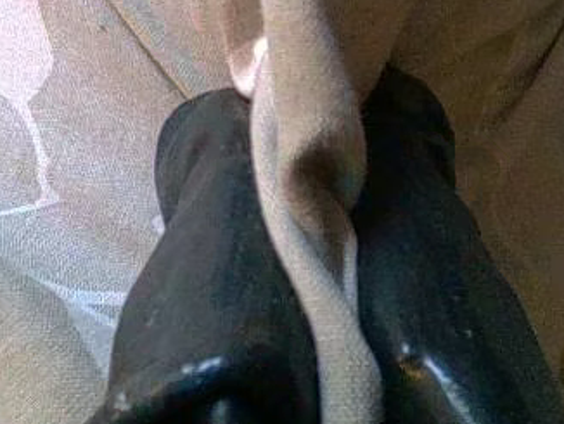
Need depth of the surface at (x=440, y=135) from the camera.
Options: 7.3 centimeters | 17.8 centimeters | 4.7 centimeters | 11.4 centimeters
7.3 centimeters

Is the surface at (x=288, y=94) less than 2.5 centimeters from the camera?
Options: Yes | No
No

In this picture, how far from the camera is the surface at (x=123, y=173)?
Options: 22.9 centimeters | 50.1 centimeters | 10.5 centimeters | 4.8 centimeters
10.5 centimeters

The surface at (x=184, y=89) vs the surface at (x=269, y=49): is the first one farther from the camera?
Options: Yes | No
Yes

distance the surface at (x=355, y=168) and the surface at (x=288, y=94)
(Unit: cm)
0.9 centimeters

